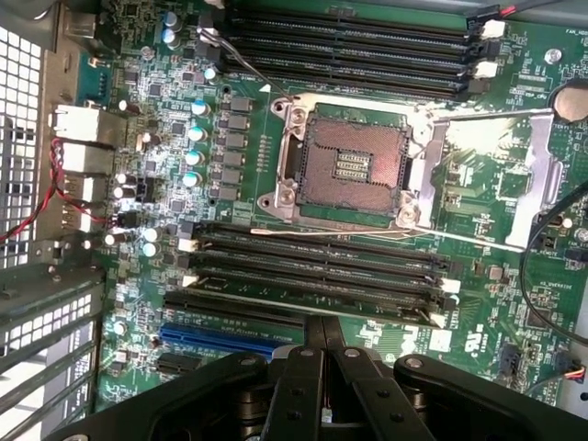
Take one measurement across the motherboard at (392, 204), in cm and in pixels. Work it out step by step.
Real size ≈ 23.3 cm
Endpoints: (108, 204), (552, 204)
Size in pixels = 552 − 108 = 444 px
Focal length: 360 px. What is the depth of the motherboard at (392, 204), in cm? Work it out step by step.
Depth = focal length × real size ÷ size in pixels = 360 × 23.3 ÷ 444 = 18.9 cm
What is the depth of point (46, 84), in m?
0.184
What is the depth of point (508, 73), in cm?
19.8
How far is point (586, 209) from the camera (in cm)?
20.0
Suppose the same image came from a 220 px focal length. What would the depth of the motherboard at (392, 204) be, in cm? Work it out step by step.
Depth = focal length × real size ÷ size in pixels = 220 × 23.3 ÷ 444 = 11.5 cm
